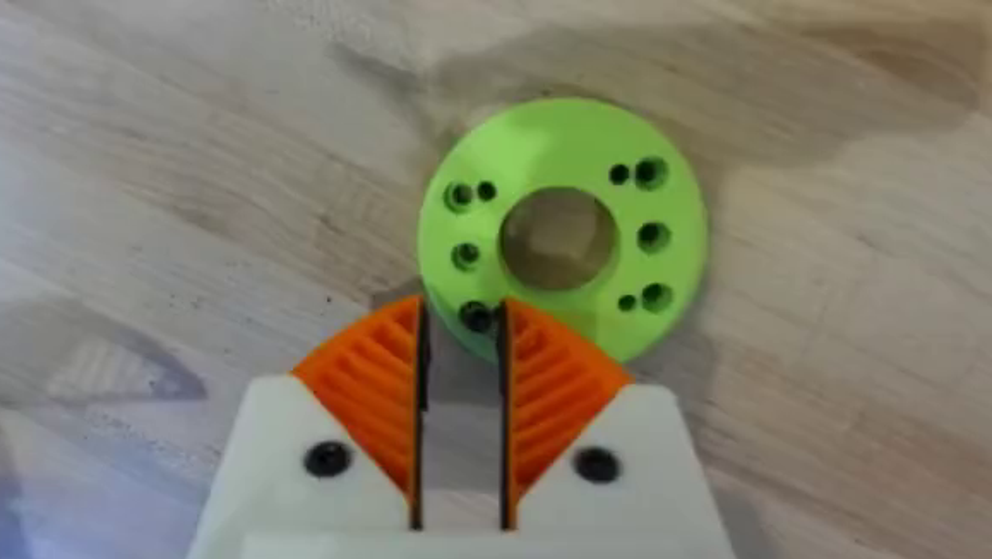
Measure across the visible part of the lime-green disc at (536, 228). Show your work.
True size ≈ 9.0 cm
Opposite edges: (418, 227), (708, 231)
Size in the image = √((708 − 418)² + (231 − 227)²) = 290 px
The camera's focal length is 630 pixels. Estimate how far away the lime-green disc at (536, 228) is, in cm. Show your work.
Depth = focal length × true size ÷ size in the image = 630 × 9.0 ÷ 290 = 19.6 cm
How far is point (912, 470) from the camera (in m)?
0.22
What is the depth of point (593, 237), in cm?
21.2
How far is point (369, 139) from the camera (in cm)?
21.7
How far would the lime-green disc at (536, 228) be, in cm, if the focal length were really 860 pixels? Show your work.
Depth = focal length × true size ÷ size in the image = 860 × 9.0 ÷ 290 = 26.7 cm
